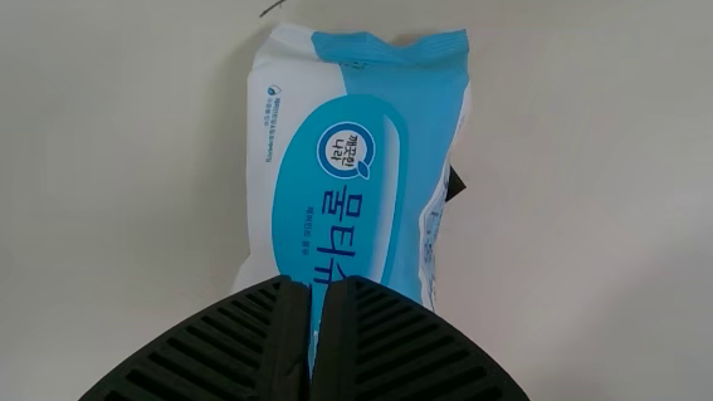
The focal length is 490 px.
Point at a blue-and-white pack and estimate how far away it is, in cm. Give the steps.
Pixel: (346, 185)
Endpoints: (246, 189), (443, 203)
Span in the image = √((443 - 246)² + (203 - 189)²) = 197 px
Physical span ≈ 7.1 cm
Depth = focal length · physical span / span in the image = 490 · 7.1 / 197 = 17.7 cm
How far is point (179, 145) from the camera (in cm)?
22.6
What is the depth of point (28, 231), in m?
0.24
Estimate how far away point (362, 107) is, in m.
0.17
